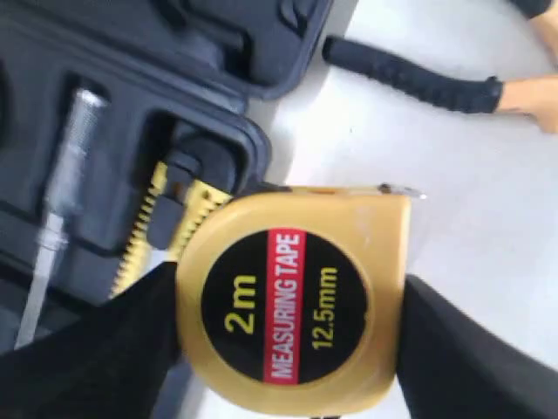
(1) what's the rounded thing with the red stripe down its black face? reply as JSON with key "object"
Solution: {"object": "measuring tape"}
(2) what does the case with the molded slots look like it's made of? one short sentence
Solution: It looks like it's made of plastic.
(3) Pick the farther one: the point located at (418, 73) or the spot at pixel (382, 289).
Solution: the point located at (418, 73)
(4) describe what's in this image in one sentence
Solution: A yellow-orange measuring tape is between two dark gripper fingers, above a white surface with a black molded tool case and some black and orange tools around it.
